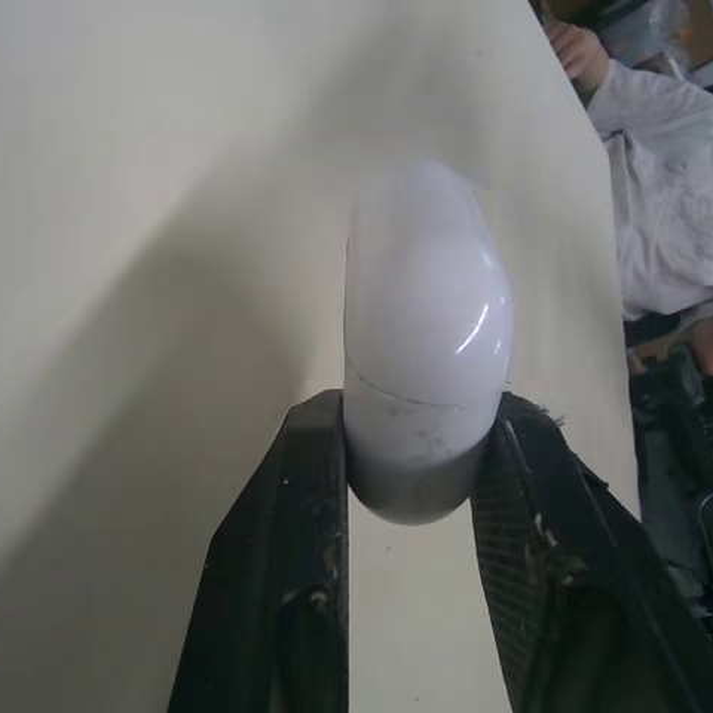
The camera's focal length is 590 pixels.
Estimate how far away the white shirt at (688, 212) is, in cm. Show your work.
Real size ≈ 41.9 cm
Endpoints: (665, 76), (707, 317)
Size in pixels = √((707 - 665)² + (317 - 76)²) = 245 px
Distance from the camera = focal length · real size / size in pixels = 590 · 41.9 / 245 = 100.9 cm
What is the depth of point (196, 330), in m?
0.122
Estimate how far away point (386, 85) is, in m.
0.238
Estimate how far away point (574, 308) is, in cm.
33.8
